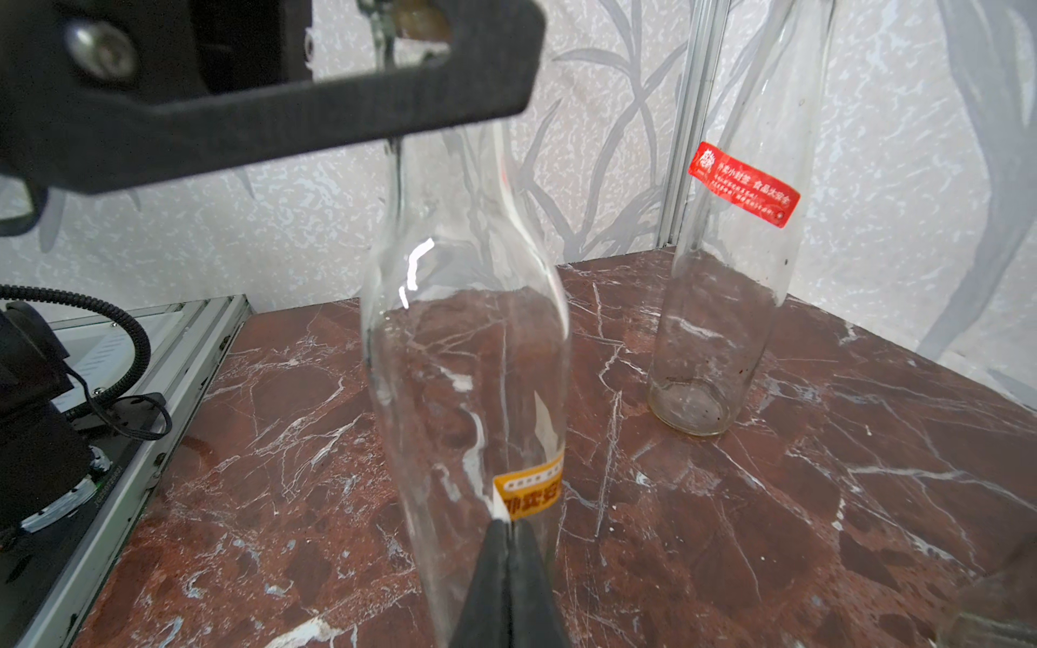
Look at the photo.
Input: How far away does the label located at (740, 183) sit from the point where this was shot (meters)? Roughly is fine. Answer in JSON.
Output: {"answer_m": 0.22}
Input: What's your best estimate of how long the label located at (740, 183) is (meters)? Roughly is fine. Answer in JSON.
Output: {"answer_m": 0.07}
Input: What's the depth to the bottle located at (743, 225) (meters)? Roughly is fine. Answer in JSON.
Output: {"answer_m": 0.22}
